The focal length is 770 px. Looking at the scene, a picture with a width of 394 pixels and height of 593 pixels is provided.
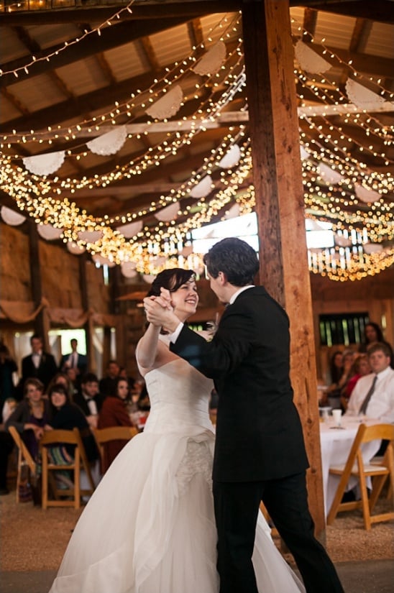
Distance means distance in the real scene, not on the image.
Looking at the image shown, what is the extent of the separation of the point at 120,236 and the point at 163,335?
6.49 meters

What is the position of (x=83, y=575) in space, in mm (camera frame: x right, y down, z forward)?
(-450, 1101, 3047)

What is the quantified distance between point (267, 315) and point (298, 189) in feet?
6.85

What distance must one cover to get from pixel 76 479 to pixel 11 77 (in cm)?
406

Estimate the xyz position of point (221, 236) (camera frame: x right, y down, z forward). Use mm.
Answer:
(366, -918, 11727)

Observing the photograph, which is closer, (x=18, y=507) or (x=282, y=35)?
(x=282, y=35)

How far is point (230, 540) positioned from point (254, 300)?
0.82 m

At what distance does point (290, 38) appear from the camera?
4.70 metres

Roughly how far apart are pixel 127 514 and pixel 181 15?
135 inches

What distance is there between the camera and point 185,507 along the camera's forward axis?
118 inches

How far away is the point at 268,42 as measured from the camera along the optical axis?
184 inches

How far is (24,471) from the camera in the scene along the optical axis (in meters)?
7.29

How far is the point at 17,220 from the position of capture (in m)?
8.41

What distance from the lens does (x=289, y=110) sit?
4.64m

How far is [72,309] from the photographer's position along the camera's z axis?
14.8m

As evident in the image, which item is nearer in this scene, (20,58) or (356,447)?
(356,447)

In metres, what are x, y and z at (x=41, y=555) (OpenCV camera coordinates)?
(-0.98, 1.63, 4.88)

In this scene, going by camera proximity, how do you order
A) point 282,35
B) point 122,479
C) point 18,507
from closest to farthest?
point 122,479 < point 282,35 < point 18,507

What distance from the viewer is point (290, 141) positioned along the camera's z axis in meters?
4.61

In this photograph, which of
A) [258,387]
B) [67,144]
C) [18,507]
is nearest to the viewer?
[258,387]

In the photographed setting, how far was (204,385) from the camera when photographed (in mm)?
3238

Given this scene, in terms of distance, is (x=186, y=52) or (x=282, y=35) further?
(x=186, y=52)

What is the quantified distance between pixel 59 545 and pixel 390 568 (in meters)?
2.26
